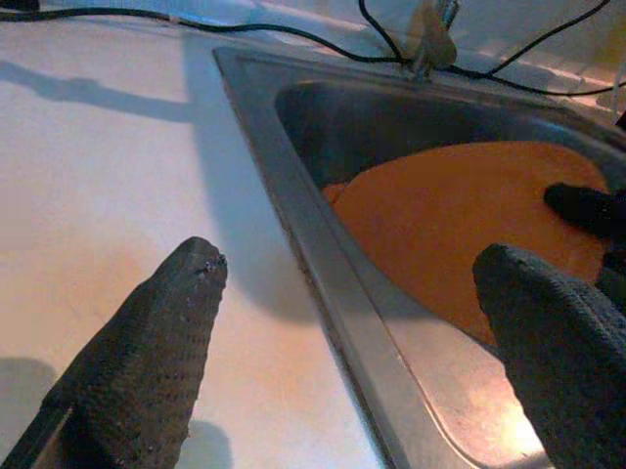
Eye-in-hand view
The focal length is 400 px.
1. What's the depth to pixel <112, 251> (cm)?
I'd say 16.2 cm.
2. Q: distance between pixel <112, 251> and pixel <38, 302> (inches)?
Around 1.3 in, point to point.
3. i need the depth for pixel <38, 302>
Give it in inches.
Around 5.4 in.
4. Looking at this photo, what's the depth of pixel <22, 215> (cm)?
Approximately 16.4 cm.
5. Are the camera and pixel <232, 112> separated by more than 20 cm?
yes
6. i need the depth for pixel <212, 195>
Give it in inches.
Approximately 8.2 in.
